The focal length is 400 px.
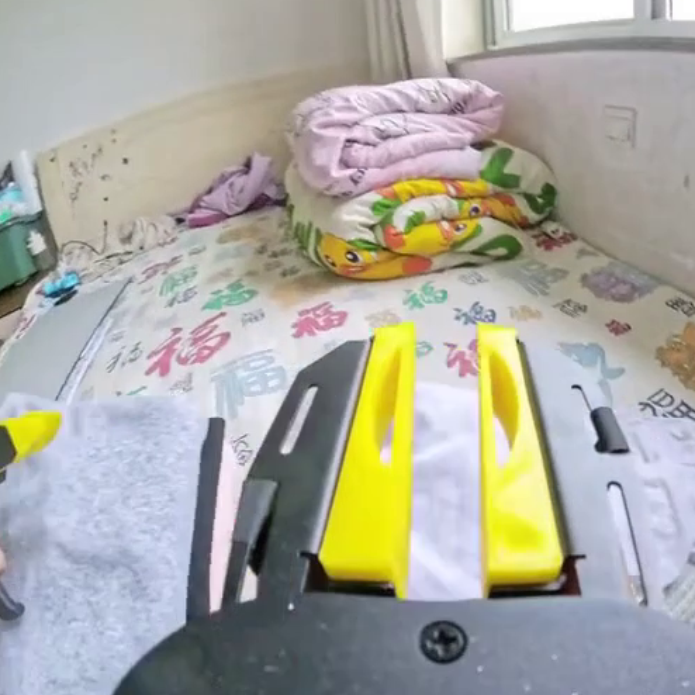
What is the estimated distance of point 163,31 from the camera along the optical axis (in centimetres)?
169.8

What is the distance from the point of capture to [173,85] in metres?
1.86

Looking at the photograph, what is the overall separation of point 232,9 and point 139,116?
76.3 centimetres

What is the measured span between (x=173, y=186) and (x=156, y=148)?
24.0cm

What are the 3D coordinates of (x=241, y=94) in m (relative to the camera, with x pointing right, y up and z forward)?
(-0.649, 1.363, 1.948)

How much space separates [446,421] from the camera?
467 millimetres

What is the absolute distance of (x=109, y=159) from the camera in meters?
1.95

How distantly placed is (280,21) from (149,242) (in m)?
1.37

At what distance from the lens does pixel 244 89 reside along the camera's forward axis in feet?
6.34

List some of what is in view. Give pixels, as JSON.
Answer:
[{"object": "grey cloth", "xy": [89, 525]}, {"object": "crumpled white garment", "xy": [687, 483]}, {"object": "bed", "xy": [673, 328]}]

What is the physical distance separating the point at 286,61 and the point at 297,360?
2000 millimetres

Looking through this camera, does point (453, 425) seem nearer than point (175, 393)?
Yes

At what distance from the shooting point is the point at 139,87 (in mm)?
1829

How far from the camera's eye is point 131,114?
1888 millimetres

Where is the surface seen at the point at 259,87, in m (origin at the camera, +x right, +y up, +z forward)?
(-0.551, 1.405, 1.945)

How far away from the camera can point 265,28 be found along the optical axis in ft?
5.87
